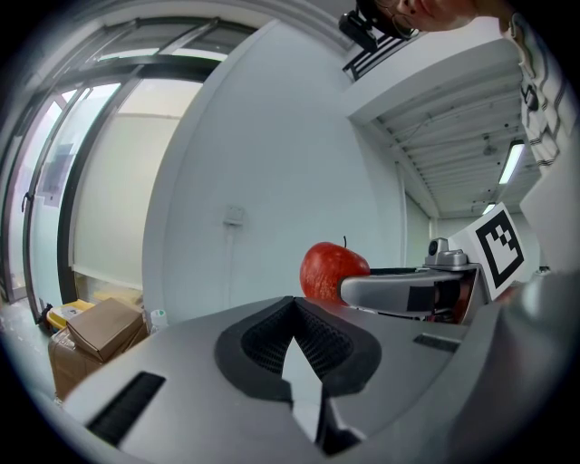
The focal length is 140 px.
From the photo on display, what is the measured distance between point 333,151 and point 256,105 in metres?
0.595

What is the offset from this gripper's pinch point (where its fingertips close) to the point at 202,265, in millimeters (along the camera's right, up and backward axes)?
(-380, -96, -395)

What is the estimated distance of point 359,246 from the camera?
3.208 ft

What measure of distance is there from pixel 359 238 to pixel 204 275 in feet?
3.329

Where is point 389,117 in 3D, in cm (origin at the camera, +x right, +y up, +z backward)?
(113.6, 131.5, -110.8)

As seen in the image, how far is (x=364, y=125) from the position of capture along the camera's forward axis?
1125 mm

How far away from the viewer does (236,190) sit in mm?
583

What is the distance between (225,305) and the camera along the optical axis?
21.00 inches

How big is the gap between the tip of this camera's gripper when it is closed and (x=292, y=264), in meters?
0.603

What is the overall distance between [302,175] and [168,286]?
0.858m

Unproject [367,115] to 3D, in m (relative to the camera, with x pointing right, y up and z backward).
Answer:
(0.727, 1.099, -0.975)

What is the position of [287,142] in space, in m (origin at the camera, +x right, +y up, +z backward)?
(-0.021, 0.513, -0.720)

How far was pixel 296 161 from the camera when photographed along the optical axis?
0.741m

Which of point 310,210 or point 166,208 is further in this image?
point 310,210

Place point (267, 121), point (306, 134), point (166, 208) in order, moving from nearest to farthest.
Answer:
point (166, 208), point (267, 121), point (306, 134)

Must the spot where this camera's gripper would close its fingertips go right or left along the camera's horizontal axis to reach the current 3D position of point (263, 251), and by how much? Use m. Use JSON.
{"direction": "left", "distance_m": 0.140}

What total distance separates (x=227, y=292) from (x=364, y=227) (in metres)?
1.041

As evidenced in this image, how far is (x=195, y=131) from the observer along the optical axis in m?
0.484

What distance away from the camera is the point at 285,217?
69.6 cm

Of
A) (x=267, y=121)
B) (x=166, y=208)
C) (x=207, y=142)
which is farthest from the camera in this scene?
(x=267, y=121)

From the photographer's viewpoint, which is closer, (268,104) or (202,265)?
(202,265)

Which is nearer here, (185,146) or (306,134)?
(185,146)

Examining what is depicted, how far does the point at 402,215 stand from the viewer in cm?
149.6

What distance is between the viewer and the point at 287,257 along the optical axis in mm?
690

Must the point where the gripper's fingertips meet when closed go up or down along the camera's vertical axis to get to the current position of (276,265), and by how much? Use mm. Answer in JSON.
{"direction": "down", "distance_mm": 119}

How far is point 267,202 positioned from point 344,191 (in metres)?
0.584

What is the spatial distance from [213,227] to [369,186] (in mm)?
1235
